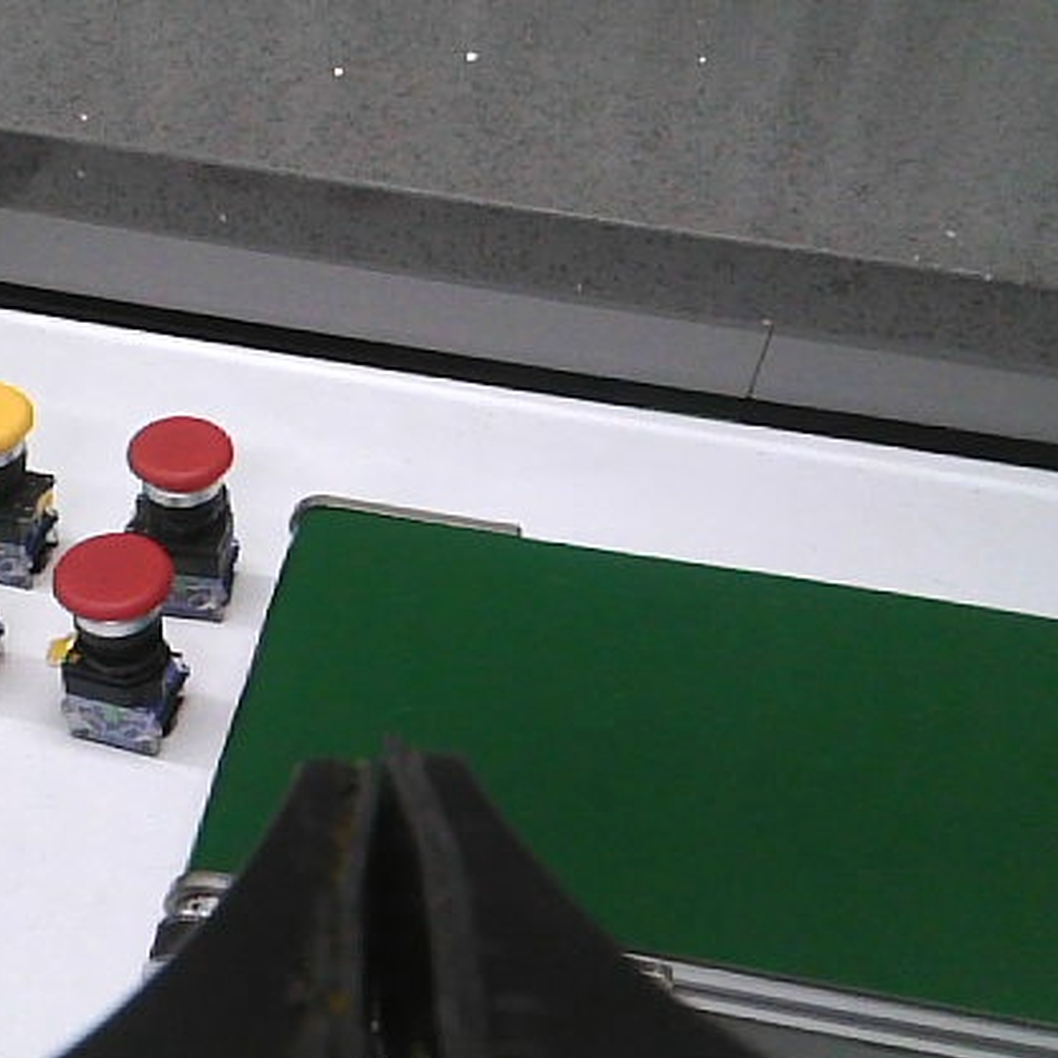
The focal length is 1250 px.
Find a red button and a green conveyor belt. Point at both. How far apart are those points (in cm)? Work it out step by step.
Red button: pixel (181, 455), depth ≈ 44.4 cm
Green conveyor belt: pixel (896, 797), depth ≈ 36.3 cm
Gap across the image ≈ 24.3 cm
Depth gap = 44.4 − 36.3 = 8.1 cm
Total distance = √(gap across the image² + depth gap²) = √(24.3² + 8.1²) = 25.6 cm
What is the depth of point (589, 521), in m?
0.547
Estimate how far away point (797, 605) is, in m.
0.418
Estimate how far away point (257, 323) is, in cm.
62.4
